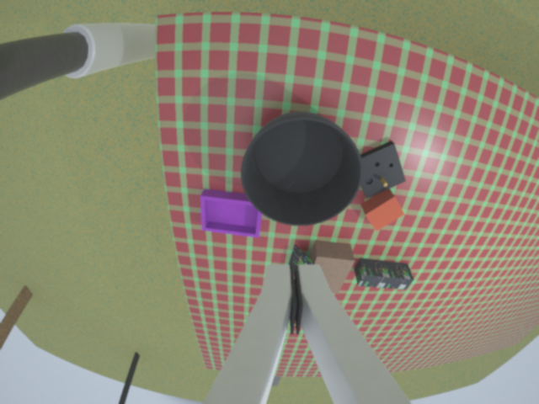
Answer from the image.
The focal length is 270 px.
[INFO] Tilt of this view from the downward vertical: 34 deg
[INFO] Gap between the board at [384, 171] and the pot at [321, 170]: 0.4 inches
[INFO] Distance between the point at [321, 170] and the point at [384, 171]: 4.0 inches
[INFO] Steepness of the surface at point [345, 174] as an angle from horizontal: 79 deg
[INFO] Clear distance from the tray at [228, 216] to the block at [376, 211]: 6.6 inches
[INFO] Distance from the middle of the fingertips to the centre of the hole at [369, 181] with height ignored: 6.9 inches
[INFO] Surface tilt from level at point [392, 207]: 0 deg
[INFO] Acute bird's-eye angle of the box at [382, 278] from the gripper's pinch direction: 10 deg
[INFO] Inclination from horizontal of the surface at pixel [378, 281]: 1 deg
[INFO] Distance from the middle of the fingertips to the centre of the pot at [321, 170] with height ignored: 3.0 inches
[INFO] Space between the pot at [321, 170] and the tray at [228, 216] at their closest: 0.9 inches
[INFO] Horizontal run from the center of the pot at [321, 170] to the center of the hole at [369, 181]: 4.7 inches
